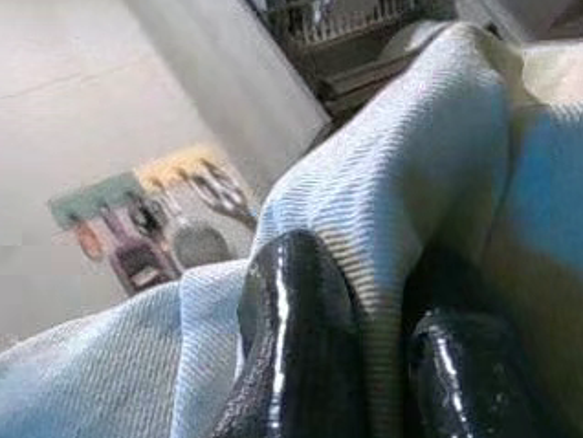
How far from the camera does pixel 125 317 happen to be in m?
0.119

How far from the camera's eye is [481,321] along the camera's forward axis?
0.231ft

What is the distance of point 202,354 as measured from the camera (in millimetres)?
106

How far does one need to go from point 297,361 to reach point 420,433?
14 mm

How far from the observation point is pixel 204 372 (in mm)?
104

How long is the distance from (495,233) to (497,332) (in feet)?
0.105

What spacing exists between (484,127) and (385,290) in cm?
3.3

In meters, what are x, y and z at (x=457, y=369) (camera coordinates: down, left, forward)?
(0.014, -0.015, 0.066)

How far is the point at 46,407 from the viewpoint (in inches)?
4.35

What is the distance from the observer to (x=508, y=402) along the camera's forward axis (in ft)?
0.205

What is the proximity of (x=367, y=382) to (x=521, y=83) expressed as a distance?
0.207 ft

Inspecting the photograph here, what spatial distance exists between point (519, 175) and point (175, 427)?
0.059m

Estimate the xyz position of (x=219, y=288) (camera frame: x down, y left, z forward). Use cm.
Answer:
(1.0, 1.1, 11.1)

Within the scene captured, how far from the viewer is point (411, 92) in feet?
0.344

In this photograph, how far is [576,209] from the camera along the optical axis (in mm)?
98

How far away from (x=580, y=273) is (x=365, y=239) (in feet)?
0.104

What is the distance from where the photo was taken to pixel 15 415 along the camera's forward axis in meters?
0.111

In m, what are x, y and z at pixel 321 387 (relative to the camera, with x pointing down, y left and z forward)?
(0.015, -0.003, 0.065)
